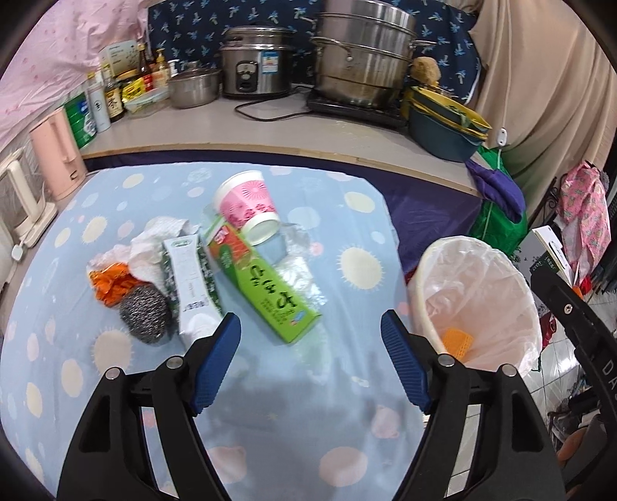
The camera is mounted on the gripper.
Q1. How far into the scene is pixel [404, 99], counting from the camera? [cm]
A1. 61.7 centimetres

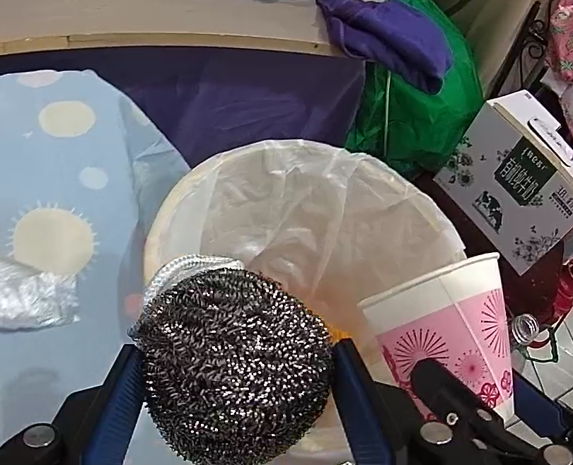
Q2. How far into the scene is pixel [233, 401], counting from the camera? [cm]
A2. 9.4 centimetres

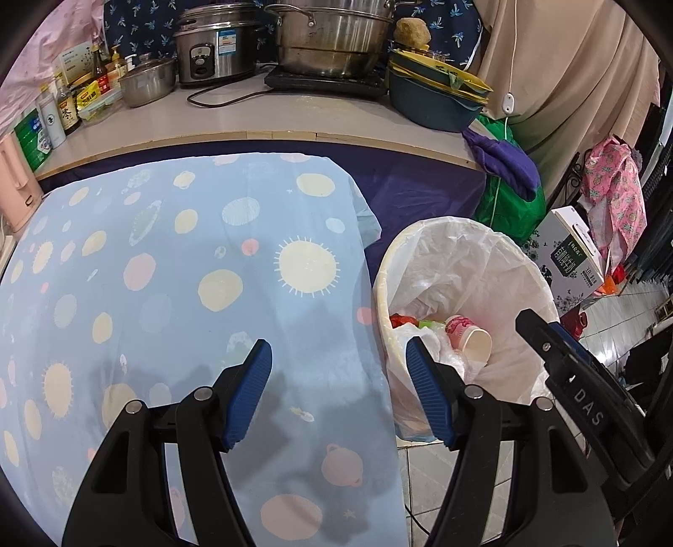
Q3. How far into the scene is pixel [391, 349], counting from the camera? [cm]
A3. 20.1 centimetres

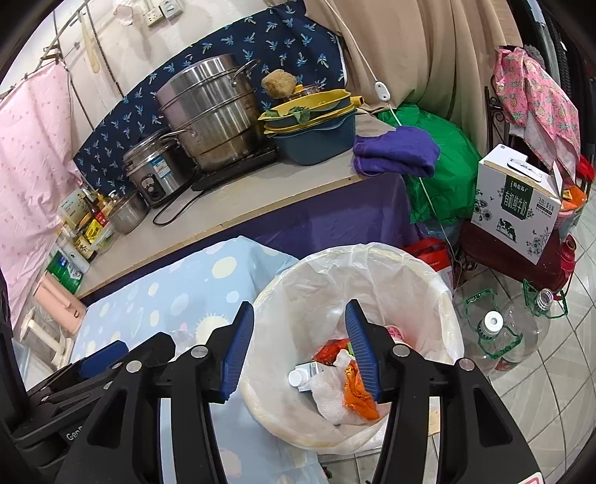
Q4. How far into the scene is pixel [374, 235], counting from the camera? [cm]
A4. 65.6 centimetres

